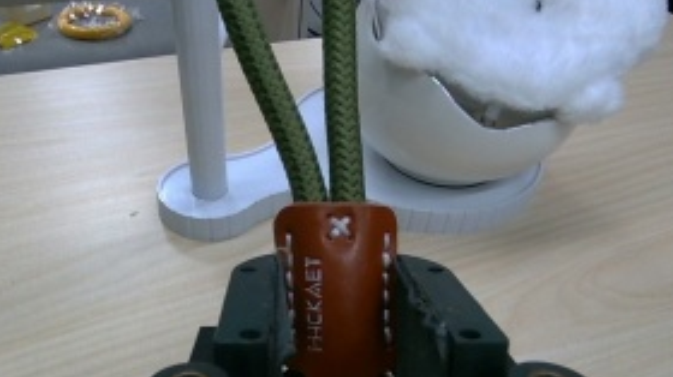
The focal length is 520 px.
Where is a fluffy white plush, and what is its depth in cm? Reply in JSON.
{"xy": [534, 39], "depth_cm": 24.6}
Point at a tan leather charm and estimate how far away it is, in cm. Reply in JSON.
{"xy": [335, 236], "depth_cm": 9.5}
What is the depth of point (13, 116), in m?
0.363
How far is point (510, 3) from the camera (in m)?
0.248
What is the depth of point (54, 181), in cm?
31.2
